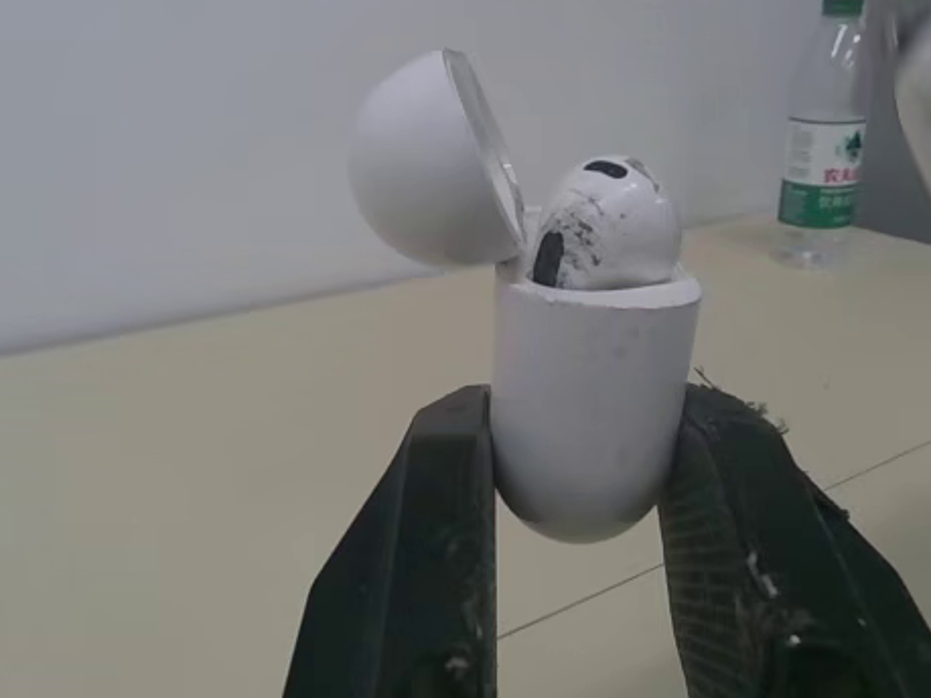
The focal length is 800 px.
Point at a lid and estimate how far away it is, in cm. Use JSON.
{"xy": [433, 159], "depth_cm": 6.8}
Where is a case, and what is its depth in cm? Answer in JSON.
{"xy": [589, 394], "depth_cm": 7.7}
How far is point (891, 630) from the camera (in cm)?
6.1
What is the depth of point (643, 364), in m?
0.08
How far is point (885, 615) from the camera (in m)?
0.06
